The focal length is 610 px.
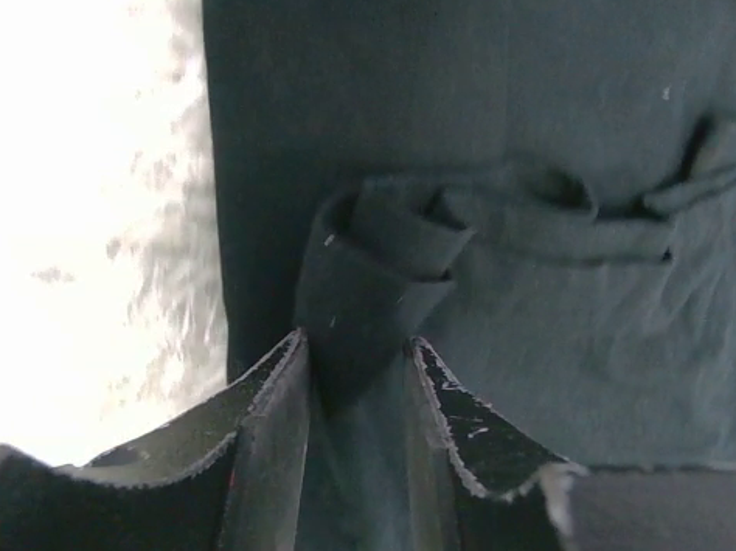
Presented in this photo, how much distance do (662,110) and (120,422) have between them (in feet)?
0.655

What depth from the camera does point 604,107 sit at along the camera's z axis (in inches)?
7.63

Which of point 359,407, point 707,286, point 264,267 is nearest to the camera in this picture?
point 264,267

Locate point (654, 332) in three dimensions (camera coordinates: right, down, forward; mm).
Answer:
(120, 24, 251)

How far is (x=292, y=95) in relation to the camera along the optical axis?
151 mm

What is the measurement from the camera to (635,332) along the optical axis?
0.243 meters

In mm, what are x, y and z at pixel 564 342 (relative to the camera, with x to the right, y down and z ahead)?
(73, 25, 225)

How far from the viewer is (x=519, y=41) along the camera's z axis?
172mm

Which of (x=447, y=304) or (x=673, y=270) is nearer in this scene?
(x=447, y=304)

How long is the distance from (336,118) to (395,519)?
13.8cm

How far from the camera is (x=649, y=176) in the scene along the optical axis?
216 millimetres

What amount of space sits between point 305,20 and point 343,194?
4.4cm

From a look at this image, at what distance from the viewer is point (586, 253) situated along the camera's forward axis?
0.686 feet

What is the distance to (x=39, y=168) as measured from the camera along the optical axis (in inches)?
5.40

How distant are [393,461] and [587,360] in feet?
0.295

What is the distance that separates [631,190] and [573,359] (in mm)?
67

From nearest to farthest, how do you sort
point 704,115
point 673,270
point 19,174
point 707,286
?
point 19,174
point 704,115
point 673,270
point 707,286

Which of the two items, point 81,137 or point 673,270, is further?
point 673,270

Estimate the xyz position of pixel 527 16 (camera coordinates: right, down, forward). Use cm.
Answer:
(4.5, -7.3, 17.0)

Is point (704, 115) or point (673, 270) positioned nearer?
point (704, 115)

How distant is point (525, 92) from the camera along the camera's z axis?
0.586 feet

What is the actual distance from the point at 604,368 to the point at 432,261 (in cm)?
11.7

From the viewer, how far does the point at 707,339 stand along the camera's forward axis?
0.900 ft
